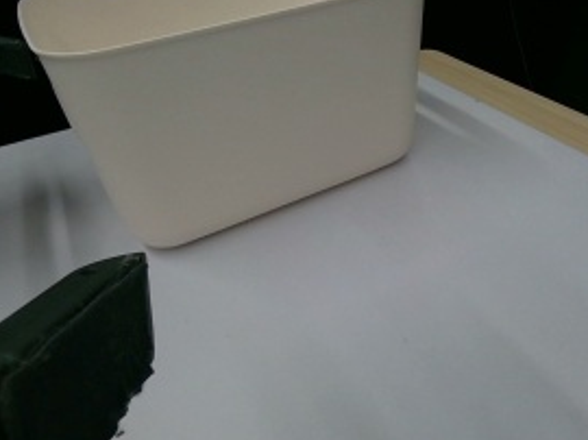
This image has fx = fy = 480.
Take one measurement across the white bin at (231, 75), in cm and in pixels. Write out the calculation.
Actual size ≈ 24.0 cm
Edges: (64, 110), (412, 110)
Size in pixels = 412 - 64 = 348 px
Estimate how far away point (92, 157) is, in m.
0.29
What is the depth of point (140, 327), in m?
0.08
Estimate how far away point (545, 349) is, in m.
0.26
